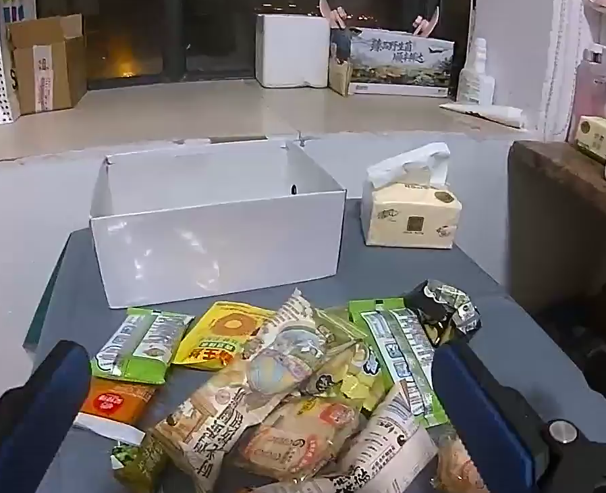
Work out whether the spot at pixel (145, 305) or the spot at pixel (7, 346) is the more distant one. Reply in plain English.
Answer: The spot at pixel (7, 346) sits farther back.
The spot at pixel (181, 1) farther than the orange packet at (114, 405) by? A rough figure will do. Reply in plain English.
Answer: Roughly 615 millimeters.
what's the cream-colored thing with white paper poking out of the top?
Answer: it's a pack of tissues.
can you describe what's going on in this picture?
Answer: a bunch of packaged snacks in colorful wrappers is piled on a dark grey table, with an open white box and some tissues behind them. two dark blue gripper fingers reach in from the bottom corners. in the back there's a window ledge with a few boxes and bottles on it.
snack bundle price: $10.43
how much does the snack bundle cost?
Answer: $10.43
